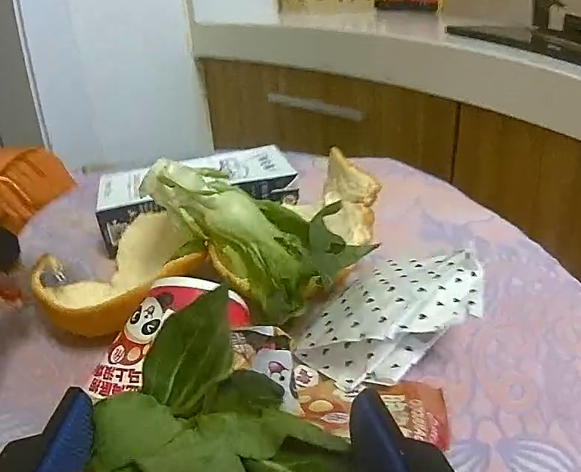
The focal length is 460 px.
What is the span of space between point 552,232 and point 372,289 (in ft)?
0.886

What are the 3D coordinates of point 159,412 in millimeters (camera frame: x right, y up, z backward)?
(-35, -47, -114)

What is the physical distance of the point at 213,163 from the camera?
321mm

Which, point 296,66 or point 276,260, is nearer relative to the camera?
point 276,260

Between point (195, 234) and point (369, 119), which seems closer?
point (195, 234)

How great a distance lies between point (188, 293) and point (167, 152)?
1.692 feet

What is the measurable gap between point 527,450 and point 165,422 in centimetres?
15.0

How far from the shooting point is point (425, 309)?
0.192 meters

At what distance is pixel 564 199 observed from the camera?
0.358 metres

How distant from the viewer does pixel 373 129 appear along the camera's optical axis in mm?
485

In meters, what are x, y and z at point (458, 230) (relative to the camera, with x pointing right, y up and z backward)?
(0.115, 0.005, -0.302)

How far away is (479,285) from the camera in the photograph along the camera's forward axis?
0.202 metres

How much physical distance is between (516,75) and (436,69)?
0.259 feet

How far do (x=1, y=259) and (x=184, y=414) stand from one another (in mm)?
125

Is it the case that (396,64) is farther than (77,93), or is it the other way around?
(77,93)

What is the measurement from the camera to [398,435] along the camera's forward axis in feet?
0.305

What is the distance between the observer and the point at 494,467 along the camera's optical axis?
0.158 metres

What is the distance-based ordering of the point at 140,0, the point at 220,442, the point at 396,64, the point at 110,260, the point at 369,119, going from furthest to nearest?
the point at 140,0 → the point at 369,119 → the point at 396,64 → the point at 110,260 → the point at 220,442

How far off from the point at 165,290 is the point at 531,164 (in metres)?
0.337

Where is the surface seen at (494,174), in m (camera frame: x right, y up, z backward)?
(0.192, 0.061, -0.405)

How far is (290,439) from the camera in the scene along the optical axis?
0.371 feet

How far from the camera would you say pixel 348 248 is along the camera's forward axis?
21.3cm

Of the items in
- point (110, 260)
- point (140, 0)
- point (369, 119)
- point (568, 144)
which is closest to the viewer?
point (110, 260)
